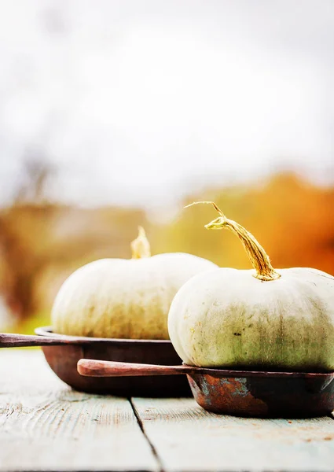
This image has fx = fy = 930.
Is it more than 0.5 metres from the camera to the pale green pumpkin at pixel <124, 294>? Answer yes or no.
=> yes
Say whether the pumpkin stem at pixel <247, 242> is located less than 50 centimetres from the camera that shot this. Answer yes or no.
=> no
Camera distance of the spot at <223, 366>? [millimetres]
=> 906 millimetres
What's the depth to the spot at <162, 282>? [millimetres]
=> 1104 millimetres
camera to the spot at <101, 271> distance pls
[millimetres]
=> 1132 millimetres
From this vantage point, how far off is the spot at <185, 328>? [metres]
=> 0.928 metres
